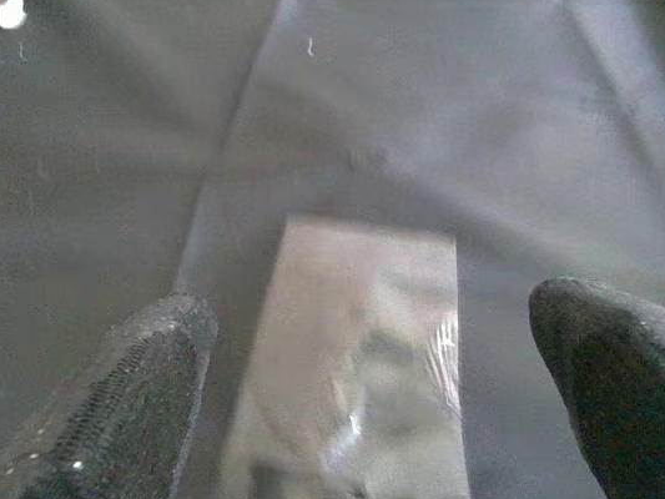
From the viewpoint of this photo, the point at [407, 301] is 174 millimeters away.
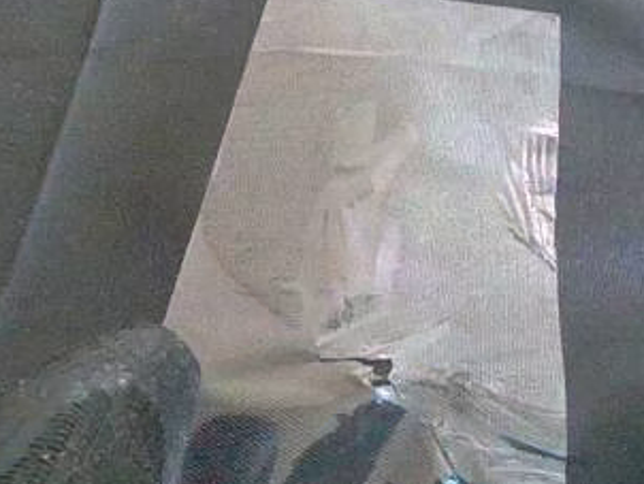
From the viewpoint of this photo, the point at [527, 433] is 111 millimeters away.
